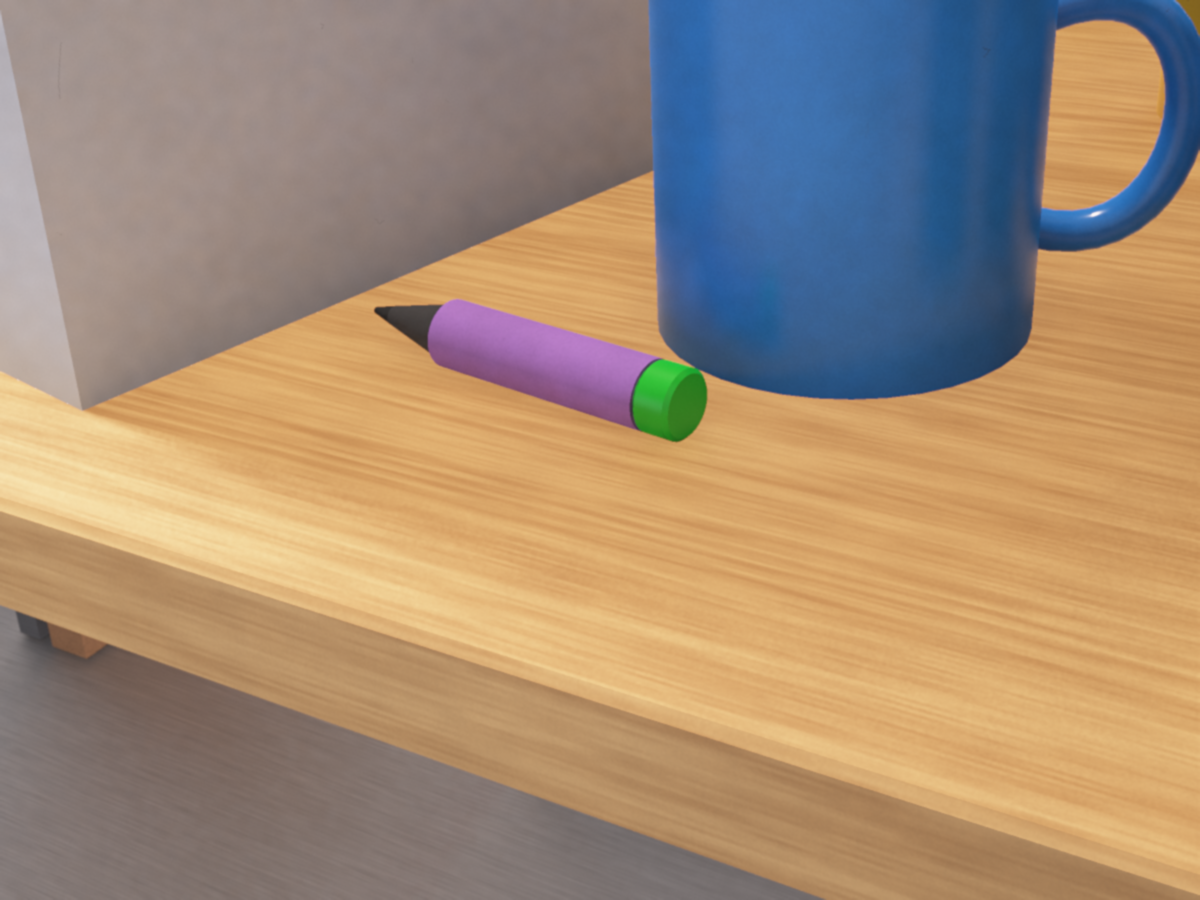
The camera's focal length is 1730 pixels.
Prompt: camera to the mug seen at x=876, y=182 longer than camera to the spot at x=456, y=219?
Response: no

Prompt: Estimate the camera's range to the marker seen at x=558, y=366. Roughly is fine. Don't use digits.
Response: fifteen inches

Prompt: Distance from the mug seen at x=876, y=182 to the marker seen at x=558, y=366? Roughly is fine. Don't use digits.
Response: three inches

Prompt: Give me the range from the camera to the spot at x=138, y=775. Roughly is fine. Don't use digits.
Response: sixty-eight inches

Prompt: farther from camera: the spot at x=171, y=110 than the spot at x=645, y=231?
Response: no

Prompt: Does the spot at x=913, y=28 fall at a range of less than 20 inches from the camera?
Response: yes

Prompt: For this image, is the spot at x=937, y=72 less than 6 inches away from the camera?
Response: no

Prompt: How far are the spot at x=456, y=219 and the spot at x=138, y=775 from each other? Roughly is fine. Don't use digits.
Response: fifty-four inches

